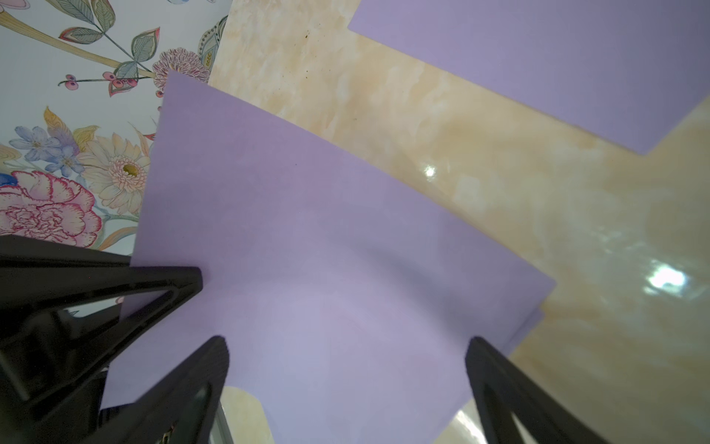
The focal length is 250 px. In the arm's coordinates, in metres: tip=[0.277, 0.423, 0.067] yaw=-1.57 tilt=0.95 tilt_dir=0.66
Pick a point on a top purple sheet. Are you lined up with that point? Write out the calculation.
Top purple sheet: at (607, 63)
Spot straight below the gripper: (412, 333)
Error right in the picture ≈ 0.092 m
Error up in the picture ≈ 0.106 m
Picture right, in the arm's axes = (cos(yaw), sin(yaw)) = (cos(-1.57), sin(-1.57)) = (0.001, -1.000)
Picture up, in the arm's axes = (-sin(yaw), cos(yaw)) = (1.000, 0.001)
Move = error right * picture right + error up * picture up = 0.092 * (0.001, -1.000) + 0.106 * (1.000, 0.001) = (0.106, -0.092) m
New position = tip + move = (0.277, 0.423) + (0.106, -0.092) = (0.383, 0.331) m
Distance to move = sqrt(0.106^2 + (-0.092)^2) = 0.140 m
Lined up (within 0.02 m)? 0.140 >= 0.02, so no
